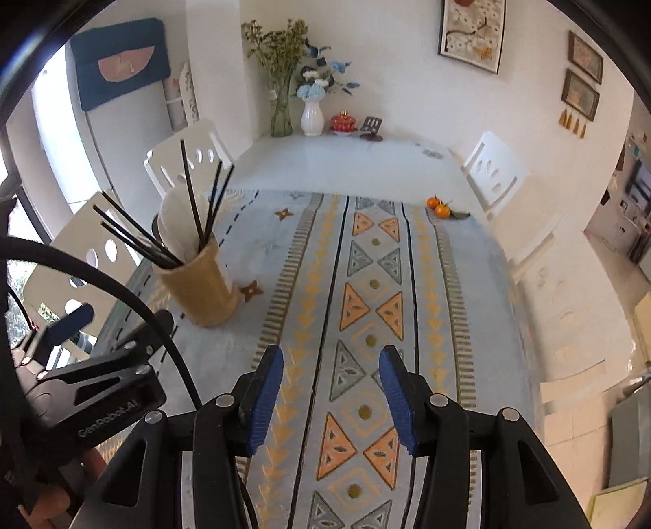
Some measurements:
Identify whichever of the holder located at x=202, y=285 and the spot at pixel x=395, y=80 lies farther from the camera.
The spot at pixel x=395, y=80
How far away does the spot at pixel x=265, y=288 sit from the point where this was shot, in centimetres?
39.4 cm
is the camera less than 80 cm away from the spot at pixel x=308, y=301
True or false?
True
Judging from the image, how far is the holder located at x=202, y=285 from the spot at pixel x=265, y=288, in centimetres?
12.0 cm
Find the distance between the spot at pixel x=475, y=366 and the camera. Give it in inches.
12.0 in
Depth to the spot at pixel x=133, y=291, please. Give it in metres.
0.389 m
